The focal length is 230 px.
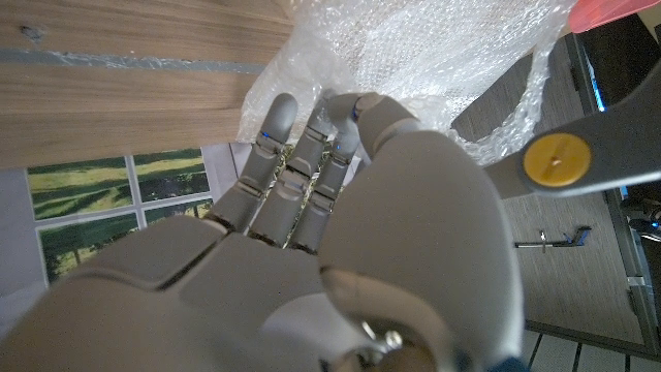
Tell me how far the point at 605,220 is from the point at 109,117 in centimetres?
218.2

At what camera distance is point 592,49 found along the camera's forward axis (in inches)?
48.18

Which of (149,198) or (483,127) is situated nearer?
(149,198)

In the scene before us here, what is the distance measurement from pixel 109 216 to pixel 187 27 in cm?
34.9

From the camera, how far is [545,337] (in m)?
1.650

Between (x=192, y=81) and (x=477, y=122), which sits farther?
(x=477, y=122)

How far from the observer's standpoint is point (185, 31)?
0.655 ft

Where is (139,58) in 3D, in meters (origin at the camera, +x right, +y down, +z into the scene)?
(-0.179, -0.115, 0.211)

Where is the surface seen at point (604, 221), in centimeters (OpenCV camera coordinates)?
(160.5, 15.3, 136.5)

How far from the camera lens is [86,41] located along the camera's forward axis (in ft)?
0.593

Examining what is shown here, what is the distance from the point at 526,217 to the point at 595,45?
3.206 ft

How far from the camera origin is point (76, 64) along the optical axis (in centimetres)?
19.7

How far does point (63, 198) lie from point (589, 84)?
6.916 feet

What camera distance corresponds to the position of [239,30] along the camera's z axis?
21.7 centimetres

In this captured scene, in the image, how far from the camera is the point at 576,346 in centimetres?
153.3

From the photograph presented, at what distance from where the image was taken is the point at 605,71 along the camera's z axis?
1207 millimetres

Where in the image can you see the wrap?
(434, 62)

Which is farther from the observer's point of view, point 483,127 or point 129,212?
point 483,127
